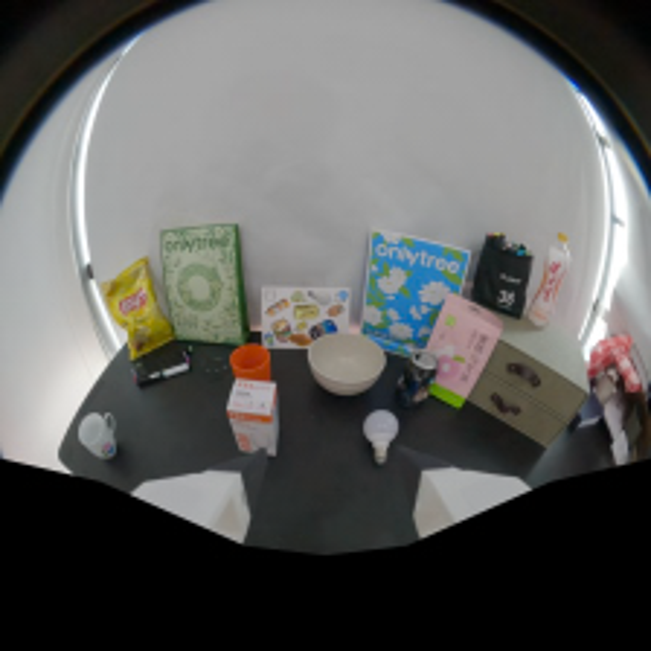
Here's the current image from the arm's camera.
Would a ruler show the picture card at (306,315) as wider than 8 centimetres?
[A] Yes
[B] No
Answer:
A
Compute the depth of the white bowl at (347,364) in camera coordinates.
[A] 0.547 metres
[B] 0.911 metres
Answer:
A
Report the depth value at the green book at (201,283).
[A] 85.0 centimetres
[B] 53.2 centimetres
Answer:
B
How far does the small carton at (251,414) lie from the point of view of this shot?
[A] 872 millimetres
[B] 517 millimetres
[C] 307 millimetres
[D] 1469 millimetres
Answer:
C
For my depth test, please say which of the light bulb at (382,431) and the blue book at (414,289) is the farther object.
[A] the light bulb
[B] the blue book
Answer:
B
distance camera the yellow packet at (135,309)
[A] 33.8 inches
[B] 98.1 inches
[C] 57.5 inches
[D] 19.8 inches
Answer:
D
